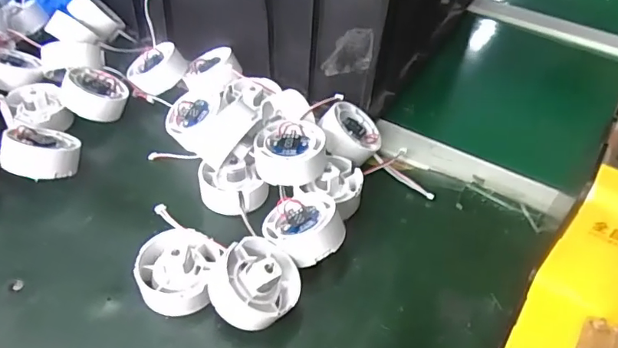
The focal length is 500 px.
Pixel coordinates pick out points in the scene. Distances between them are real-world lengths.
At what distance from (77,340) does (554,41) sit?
2.113 feet

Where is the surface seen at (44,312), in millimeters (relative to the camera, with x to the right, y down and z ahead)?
(-174, 91, 330)

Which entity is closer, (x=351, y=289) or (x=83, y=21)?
(x=351, y=289)

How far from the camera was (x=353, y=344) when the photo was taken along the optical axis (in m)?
0.320

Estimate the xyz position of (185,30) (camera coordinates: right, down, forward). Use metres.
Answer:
(-0.130, -0.151, 0.528)

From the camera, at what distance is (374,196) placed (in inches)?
16.47

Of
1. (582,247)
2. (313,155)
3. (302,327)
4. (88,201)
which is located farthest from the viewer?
(88,201)

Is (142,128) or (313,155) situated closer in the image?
(313,155)

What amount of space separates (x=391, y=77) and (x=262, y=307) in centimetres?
28.5

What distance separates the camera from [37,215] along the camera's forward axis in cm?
41.3

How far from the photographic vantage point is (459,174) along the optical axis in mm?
442

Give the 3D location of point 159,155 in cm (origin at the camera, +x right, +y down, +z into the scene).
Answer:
(-12.9, -1.6, 43.7)

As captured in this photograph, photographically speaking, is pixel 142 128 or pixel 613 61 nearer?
pixel 142 128

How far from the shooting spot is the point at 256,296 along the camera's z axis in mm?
317

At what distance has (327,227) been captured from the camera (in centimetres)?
34.5

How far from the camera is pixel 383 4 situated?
0.390 meters

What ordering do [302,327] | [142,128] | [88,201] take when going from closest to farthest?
[302,327]
[88,201]
[142,128]

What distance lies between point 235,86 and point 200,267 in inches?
8.05

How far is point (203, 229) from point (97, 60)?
203mm

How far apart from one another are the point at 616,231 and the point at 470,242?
0.502 feet

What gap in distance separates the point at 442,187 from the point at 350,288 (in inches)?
5.09

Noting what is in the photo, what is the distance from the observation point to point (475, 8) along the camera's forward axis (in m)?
0.693

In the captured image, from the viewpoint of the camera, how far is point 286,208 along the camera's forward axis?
37.1 centimetres
